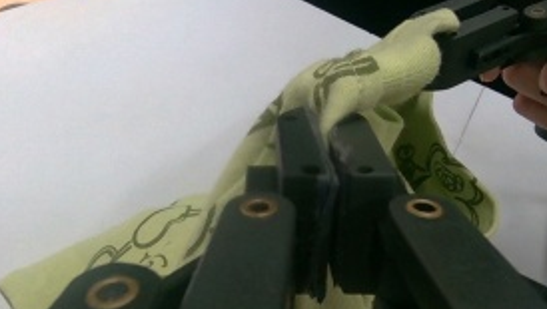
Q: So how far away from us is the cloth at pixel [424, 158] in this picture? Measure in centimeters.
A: 19.9 cm
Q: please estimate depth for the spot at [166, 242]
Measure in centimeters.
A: 25.1 cm
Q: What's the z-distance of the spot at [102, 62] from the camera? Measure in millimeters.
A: 370 mm
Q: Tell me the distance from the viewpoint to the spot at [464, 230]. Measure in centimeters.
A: 6.6 cm
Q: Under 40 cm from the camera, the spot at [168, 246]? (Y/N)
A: Y
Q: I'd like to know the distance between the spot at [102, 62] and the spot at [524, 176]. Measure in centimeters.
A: 37.7 cm
